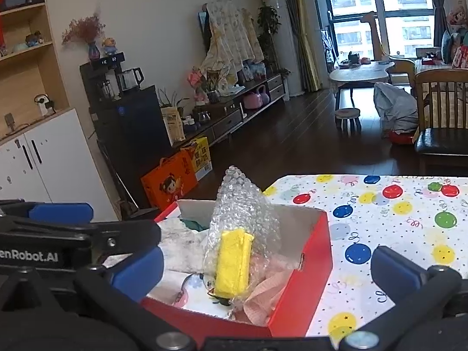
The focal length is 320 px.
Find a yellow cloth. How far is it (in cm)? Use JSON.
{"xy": [234, 263], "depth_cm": 37.9}
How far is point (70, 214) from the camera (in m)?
0.218
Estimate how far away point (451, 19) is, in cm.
358.4
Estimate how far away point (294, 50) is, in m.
4.619
